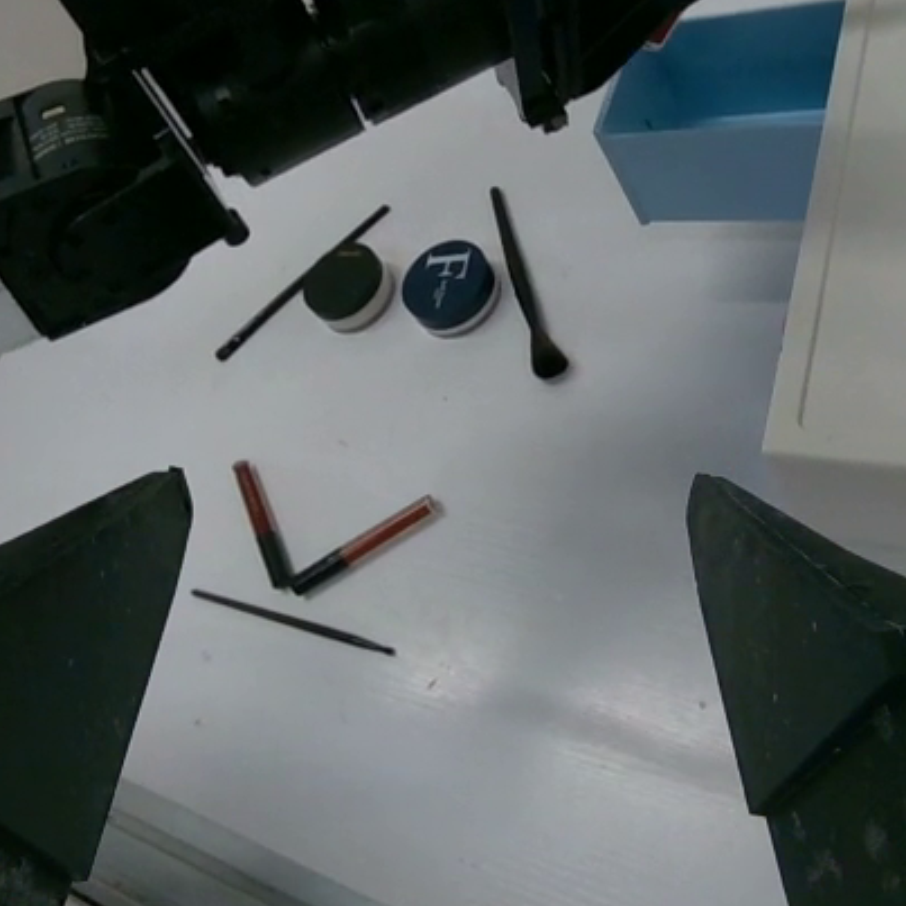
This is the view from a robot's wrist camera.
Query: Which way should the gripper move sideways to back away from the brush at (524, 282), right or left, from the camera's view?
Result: left
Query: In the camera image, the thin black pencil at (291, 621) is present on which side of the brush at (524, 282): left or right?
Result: left
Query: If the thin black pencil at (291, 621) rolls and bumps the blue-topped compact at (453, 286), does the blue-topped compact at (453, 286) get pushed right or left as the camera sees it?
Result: right
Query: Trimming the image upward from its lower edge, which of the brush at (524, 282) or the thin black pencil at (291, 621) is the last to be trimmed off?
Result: the brush
